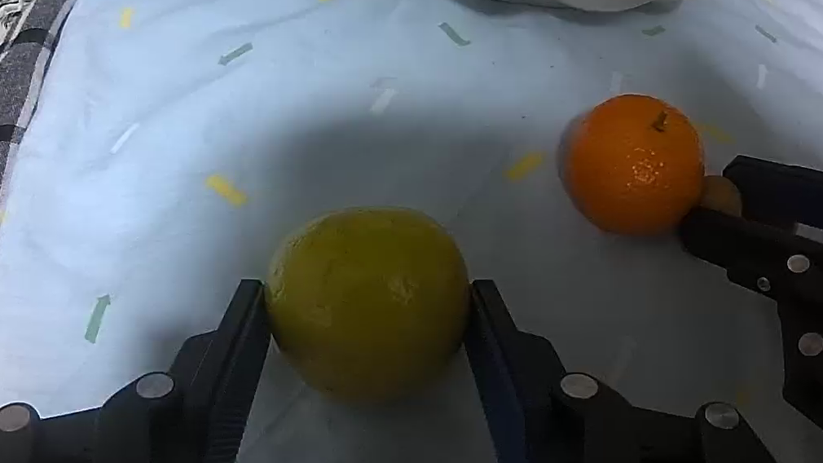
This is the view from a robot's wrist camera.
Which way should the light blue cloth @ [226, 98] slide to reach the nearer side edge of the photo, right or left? left
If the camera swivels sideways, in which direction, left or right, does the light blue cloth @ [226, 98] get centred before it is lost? left
